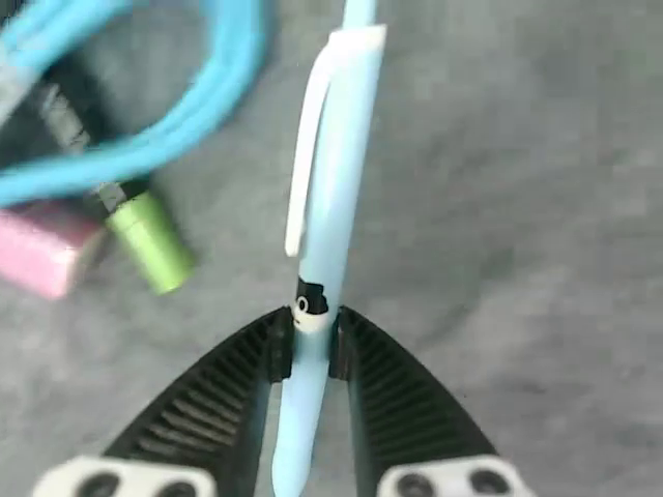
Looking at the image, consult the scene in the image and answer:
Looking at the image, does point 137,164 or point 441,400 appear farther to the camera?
point 137,164

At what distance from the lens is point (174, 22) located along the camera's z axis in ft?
0.38

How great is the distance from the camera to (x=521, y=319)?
0.14m

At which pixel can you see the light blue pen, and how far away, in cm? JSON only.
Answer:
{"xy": [332, 176], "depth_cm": 10.8}

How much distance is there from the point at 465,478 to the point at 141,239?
9.8 centimetres

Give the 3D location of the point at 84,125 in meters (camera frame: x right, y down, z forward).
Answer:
(-0.067, -0.032, 0.122)

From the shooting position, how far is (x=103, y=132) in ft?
0.41

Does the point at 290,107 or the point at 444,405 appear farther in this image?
the point at 290,107

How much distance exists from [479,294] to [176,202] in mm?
91

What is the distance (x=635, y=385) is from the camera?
0.15 metres

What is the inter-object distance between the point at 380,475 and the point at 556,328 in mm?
86

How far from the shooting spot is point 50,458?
6.23 inches

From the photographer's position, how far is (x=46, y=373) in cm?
14.8

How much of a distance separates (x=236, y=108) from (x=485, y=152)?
0.07m

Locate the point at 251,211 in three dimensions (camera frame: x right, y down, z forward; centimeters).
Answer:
(-2.5, -1.0, 13.1)

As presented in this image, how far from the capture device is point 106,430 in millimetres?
154

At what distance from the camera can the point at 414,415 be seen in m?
0.09

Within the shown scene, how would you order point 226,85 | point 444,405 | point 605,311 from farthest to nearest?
point 605,311, point 226,85, point 444,405
